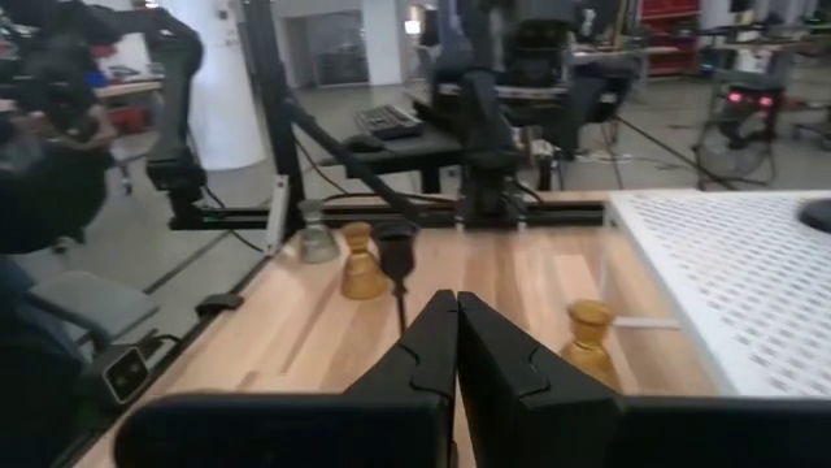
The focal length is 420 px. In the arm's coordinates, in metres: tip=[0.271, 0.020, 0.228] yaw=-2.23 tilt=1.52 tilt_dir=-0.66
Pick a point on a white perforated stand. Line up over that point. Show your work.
White perforated stand: pixel (736, 261)
Going straight down, the gripper lands: below the image
Error right in the image ≈ 0.208 m
Error up in the image ≈ 0.166 m
Image right, in the arm's axes = (cos(yaw), sin(yaw)) = (cos(-2.23), sin(-2.23)) = (-0.612, -0.790)
Image up, in the arm's axes = (-sin(yaw), cos(yaw)) = (0.790, -0.612)
Move = error right * image right + error up * image up = 0.208 * (-0.612, -0.790) + 0.166 * (0.790, -0.612) = (0.004, -0.266) m
New position = tip + move = (0.271, 0.020) + (0.004, -0.266) = (0.275, -0.246) m
Length of the move = sqrt(0.004^2 + (-0.266)^2) = 0.266 m
Lined up before the move (within 0.02 m)? 0.266 >= 0.02, so no
